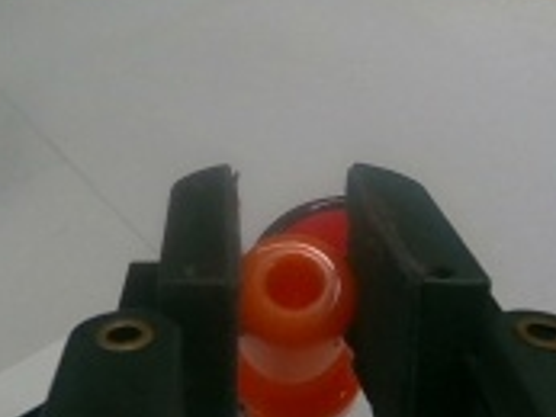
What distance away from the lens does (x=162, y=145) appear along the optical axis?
322 millimetres

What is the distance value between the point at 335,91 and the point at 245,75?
5.0 cm

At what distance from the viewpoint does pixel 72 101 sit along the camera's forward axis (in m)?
0.359

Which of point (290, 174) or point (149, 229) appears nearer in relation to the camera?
point (149, 229)

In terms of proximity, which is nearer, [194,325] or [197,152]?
[194,325]

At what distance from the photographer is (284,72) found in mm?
370

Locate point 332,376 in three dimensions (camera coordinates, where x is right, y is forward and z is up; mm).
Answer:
(7, 99, -23)

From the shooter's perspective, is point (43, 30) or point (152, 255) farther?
point (43, 30)

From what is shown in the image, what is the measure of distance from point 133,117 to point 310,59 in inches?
4.04

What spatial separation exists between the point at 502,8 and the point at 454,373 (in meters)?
0.379

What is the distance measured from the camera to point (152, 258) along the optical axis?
0.872 ft

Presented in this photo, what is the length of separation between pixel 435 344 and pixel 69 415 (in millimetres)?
39

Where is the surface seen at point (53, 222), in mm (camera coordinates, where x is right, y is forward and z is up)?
(-93, 284, -6)

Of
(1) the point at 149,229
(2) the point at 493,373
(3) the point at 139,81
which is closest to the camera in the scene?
(2) the point at 493,373

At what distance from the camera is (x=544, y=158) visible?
30.1 centimetres

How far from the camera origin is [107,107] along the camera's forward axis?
1.153 feet

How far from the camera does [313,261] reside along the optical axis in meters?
0.094

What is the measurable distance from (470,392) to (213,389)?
1.09 inches

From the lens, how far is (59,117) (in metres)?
0.347

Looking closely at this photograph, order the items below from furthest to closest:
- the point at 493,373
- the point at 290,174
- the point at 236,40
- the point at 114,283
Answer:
the point at 236,40 > the point at 290,174 > the point at 114,283 > the point at 493,373

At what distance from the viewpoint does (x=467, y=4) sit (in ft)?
1.380

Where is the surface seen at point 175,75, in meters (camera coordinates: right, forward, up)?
(-0.056, 0.373, 0.072)

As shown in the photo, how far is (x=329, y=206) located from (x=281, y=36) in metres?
0.168
